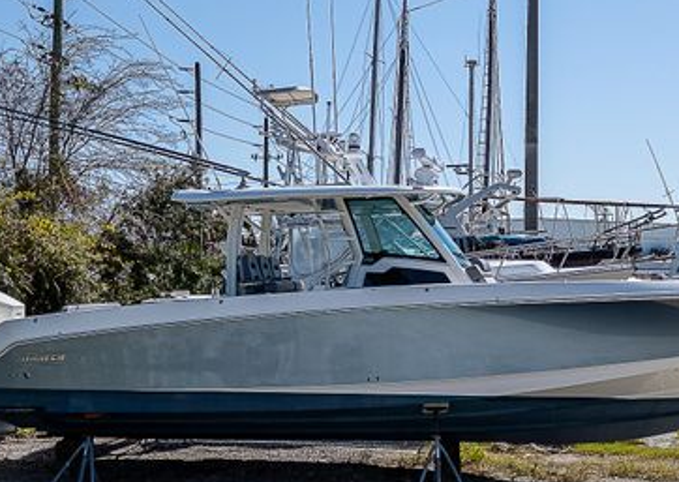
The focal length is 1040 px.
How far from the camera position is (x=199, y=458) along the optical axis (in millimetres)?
9852

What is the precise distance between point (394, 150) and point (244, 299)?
1741cm

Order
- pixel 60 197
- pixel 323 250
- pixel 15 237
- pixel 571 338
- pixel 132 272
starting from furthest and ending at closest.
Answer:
pixel 60 197
pixel 132 272
pixel 15 237
pixel 323 250
pixel 571 338

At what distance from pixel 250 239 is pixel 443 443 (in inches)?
98.4

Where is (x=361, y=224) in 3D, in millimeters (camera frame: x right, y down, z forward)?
(174, -135, 8354)

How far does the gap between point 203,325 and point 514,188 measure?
2.95m

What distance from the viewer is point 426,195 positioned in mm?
8236

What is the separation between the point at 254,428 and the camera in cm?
816

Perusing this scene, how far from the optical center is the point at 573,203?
930cm

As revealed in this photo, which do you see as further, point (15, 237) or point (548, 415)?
point (15, 237)

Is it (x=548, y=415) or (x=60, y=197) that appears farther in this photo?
(x=60, y=197)

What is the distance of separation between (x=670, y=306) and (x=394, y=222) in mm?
2226

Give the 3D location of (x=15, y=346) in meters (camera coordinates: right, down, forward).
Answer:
(-2.53, 0.82, 8.40)

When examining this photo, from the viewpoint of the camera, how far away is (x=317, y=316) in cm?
761

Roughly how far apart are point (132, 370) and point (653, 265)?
5.45 metres

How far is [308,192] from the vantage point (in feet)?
26.7

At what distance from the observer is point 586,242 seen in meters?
10.6

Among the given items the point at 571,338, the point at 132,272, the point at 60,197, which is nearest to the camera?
the point at 571,338

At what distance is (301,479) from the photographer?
892 cm

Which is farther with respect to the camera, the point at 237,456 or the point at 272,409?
the point at 237,456

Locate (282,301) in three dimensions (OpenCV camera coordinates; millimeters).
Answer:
(-417, 441, 7715)

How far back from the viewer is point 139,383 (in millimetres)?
8067

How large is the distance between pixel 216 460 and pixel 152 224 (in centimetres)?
633
